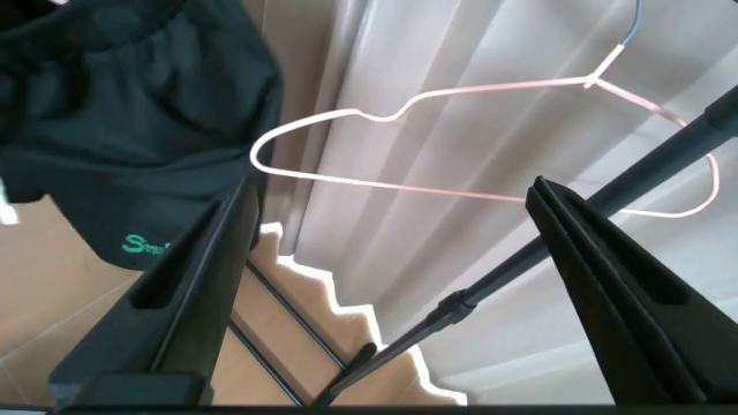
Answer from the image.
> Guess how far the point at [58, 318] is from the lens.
110.7 cm
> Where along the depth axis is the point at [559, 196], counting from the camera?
15.4 cm
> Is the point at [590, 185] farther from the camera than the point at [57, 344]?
no
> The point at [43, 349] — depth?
106.1 cm
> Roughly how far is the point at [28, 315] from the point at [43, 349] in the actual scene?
11.5 cm
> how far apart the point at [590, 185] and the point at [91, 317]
138.1 cm
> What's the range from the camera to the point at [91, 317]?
114.3 cm
